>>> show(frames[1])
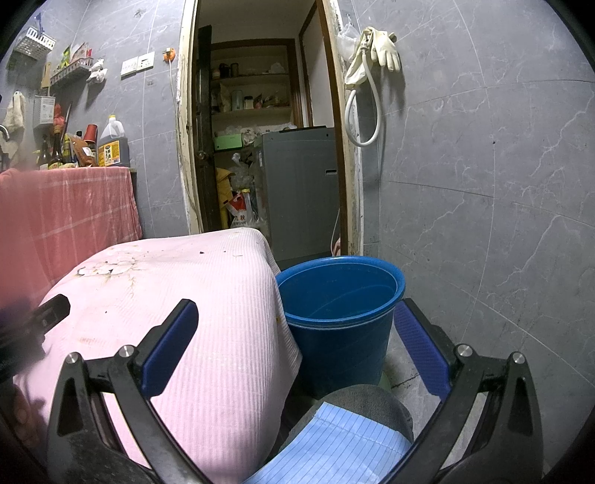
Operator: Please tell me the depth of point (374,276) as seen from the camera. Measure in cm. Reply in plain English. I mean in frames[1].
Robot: That's 49.1 centimeters.
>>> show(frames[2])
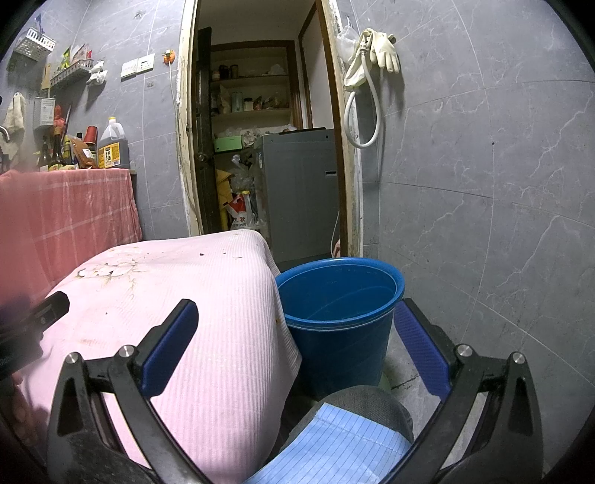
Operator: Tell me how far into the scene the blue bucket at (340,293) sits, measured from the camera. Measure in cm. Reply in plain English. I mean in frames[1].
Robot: The camera is 55.3 centimeters from the blue bucket at (340,293).
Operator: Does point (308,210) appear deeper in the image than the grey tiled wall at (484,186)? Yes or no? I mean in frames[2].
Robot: yes
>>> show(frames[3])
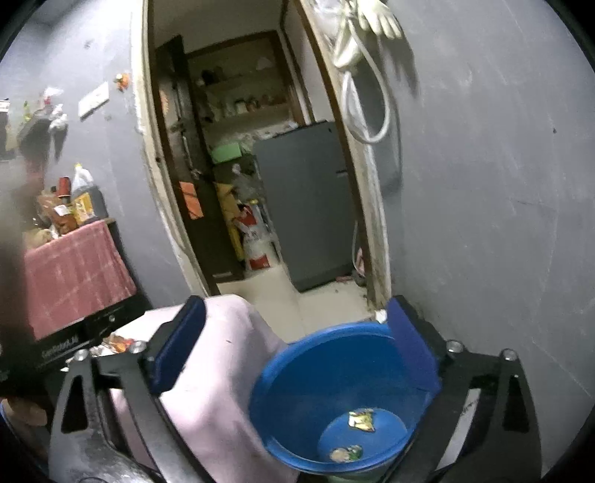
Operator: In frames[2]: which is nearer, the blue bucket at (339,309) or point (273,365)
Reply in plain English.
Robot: Point (273,365), I think.
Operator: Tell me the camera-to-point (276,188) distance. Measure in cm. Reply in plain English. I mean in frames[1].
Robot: Point (276,188) sits about 127.8 centimeters away.
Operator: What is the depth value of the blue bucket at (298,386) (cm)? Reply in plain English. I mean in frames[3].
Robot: About 35.5 centimeters from the camera.
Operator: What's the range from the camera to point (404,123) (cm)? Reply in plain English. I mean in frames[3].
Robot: Roughly 60.5 centimeters.
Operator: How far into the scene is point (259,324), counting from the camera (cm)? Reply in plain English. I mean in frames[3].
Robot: I'd say 41.6 centimeters.
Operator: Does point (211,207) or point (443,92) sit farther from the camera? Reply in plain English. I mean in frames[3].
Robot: Point (211,207), by depth.
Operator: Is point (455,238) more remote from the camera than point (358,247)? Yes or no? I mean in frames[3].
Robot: no
